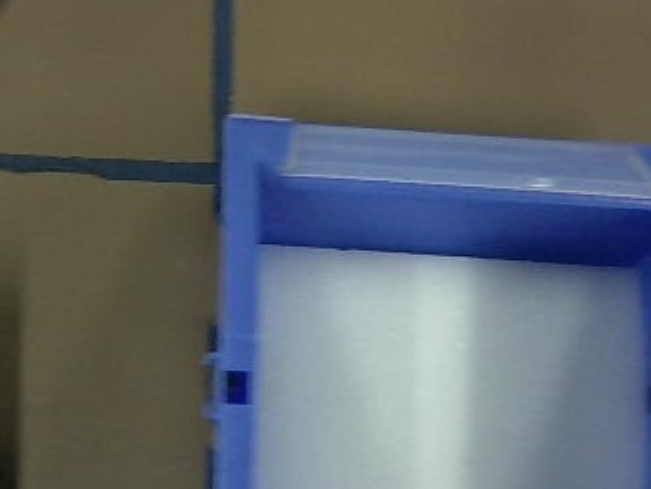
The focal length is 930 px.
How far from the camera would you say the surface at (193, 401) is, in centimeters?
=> around 42.2 cm
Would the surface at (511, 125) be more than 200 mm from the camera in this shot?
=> yes
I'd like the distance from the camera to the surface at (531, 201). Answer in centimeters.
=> around 37.5 cm
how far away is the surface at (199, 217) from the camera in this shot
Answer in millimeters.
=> around 431 mm
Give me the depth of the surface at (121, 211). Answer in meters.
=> around 0.428 m
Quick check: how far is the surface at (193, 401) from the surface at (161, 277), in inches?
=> around 2.3 in
